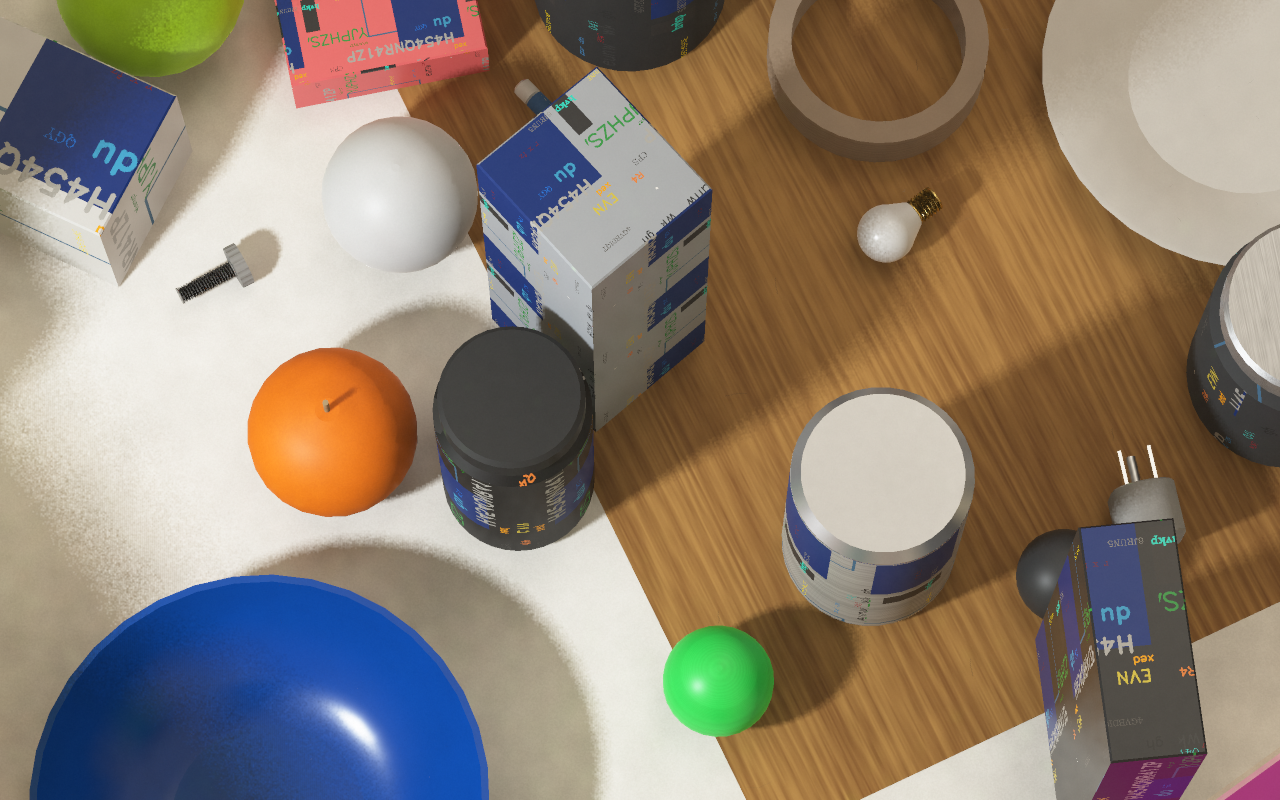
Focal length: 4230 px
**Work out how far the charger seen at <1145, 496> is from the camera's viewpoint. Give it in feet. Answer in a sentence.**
Seen from the camera, the charger seen at <1145, 496> lies at a depth of 6 ft.

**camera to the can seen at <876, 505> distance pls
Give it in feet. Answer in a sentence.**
The distance from the camera to the can seen at <876, 505> comes out to 6 ft.

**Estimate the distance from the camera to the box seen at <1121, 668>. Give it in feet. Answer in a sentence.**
The depth of the box seen at <1121, 668> is 5 ft.

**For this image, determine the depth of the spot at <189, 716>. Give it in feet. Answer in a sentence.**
In this image, the depth of the spot at <189, 716> is roughly 6 ft.

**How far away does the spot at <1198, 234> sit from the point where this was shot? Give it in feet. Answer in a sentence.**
Looking through the camera, the spot at <1198, 234> is about 6 ft away.

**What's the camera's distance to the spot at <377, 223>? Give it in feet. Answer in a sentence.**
The distance from the camera to the spot at <377, 223> is 6 ft.

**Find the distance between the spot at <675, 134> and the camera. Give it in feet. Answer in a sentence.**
The z-distance from the camera to the spot at <675, 134> is 6 ft.

